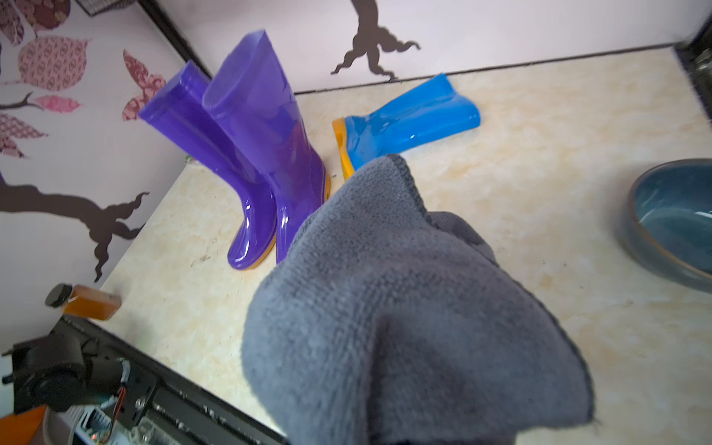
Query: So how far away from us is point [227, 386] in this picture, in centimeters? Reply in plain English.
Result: The camera sees point [227, 386] at a depth of 39.4 cm.
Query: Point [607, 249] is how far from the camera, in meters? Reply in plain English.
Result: From the lens, point [607, 249] is about 0.319 m away.
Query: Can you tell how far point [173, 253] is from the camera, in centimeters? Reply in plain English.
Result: The depth of point [173, 253] is 60.4 cm.
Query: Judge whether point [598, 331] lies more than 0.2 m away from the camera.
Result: Yes
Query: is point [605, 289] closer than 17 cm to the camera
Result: No
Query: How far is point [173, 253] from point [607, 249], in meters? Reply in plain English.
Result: Between point [173, 253] and point [607, 249], the distance is 0.809 m.
